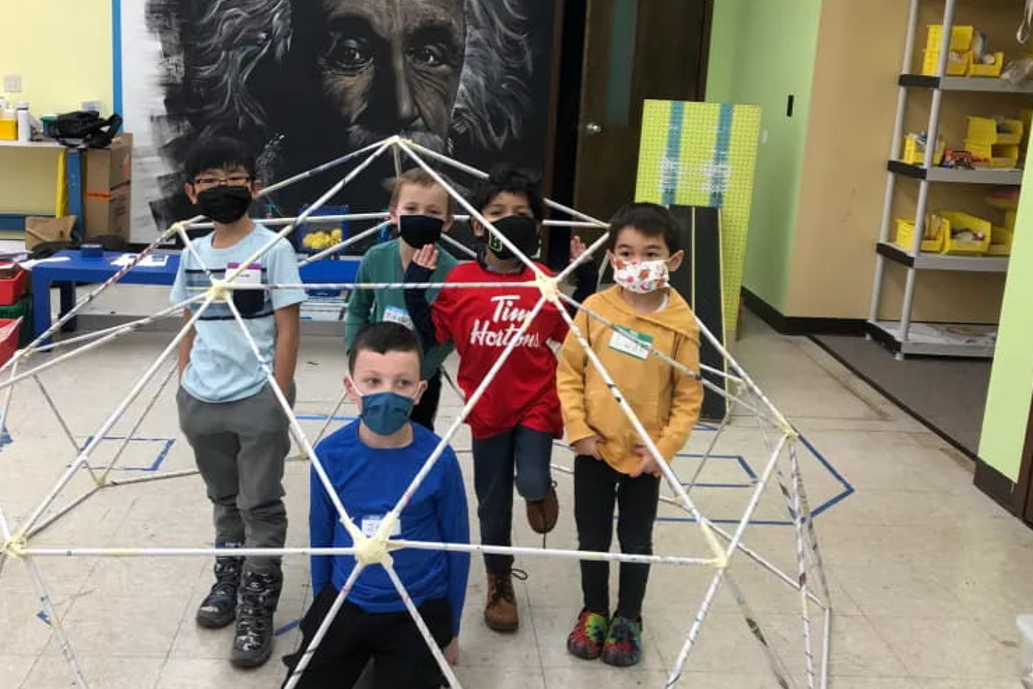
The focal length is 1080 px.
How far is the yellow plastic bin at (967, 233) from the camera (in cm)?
546.9
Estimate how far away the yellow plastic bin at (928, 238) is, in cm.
555.5
